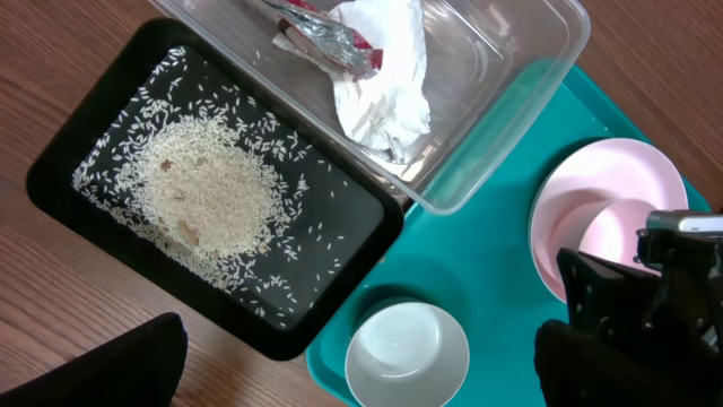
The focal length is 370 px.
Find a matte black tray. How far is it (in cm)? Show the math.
Pixel: (359, 215)
Opposite edges: (87, 97), (345, 299)
Span in pixels = √((345 − 87)² + (299 − 97)²) = 328 px
Physical span ≈ 29.6 cm
Depth = focal length × physical span ÷ span in pixels = 370 × 29.6 ÷ 328 = 33.4 cm
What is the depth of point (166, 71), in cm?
32.3
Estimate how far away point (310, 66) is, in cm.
33.4
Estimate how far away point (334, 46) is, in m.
0.269
